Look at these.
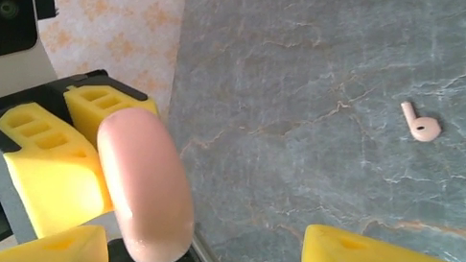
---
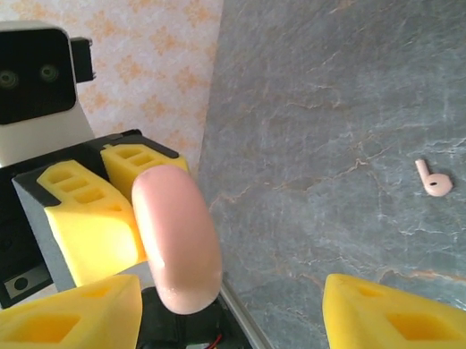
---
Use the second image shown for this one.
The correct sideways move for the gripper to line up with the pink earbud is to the right.
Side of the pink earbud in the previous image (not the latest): right.
